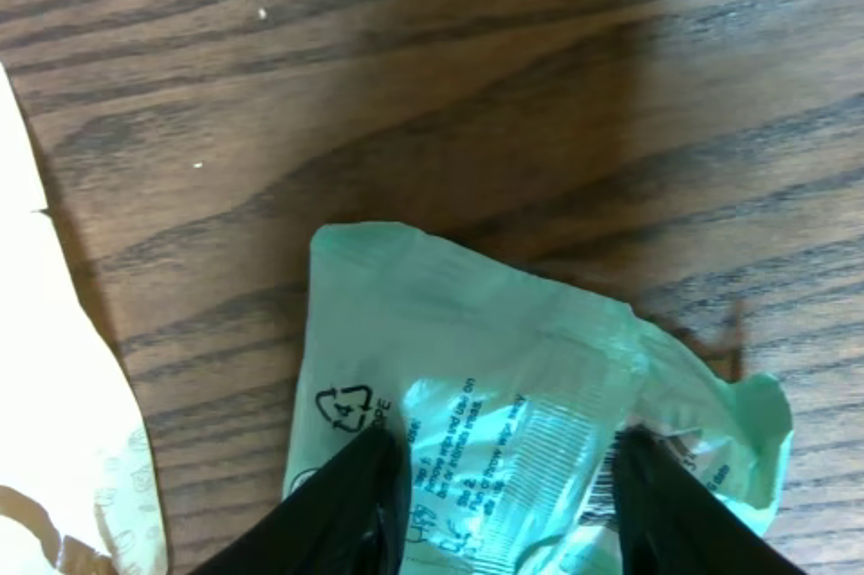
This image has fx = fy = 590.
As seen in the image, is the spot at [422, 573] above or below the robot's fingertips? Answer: Below.
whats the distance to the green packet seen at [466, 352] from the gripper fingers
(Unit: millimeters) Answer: Around 23 mm.
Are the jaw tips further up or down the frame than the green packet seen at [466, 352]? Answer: Down.
